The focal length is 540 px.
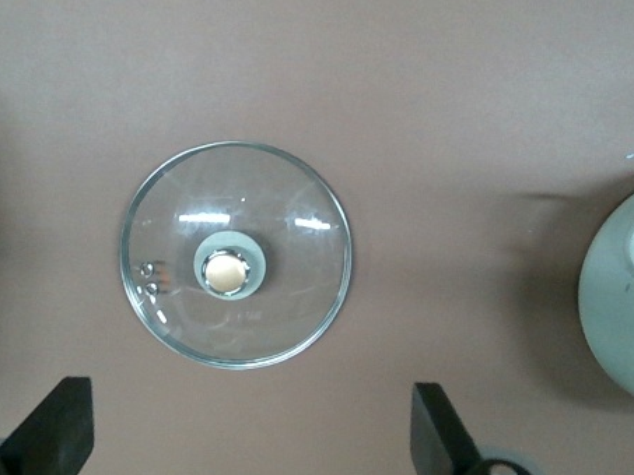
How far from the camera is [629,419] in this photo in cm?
61.0

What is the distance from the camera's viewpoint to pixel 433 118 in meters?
0.544

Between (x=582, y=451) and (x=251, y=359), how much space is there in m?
0.375

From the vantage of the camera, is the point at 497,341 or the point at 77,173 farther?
the point at 497,341

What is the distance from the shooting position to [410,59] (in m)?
0.533

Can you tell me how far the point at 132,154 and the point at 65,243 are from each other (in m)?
0.121

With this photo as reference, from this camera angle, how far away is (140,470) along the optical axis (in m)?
0.611

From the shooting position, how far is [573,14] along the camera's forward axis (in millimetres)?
529

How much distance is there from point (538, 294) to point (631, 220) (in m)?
0.126

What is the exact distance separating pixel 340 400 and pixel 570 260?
0.282 metres

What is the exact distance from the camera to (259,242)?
0.562 m

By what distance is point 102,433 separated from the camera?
0.602 metres

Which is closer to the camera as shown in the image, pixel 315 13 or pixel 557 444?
pixel 315 13

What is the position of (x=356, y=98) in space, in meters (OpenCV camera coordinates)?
(0.039, -0.140, 0.539)

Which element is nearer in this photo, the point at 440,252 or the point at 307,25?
the point at 307,25

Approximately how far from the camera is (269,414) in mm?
601

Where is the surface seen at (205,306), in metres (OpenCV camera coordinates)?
(-0.119, 0.073, 0.574)

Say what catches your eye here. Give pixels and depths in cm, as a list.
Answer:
- lid (237, 254): 51.1 cm
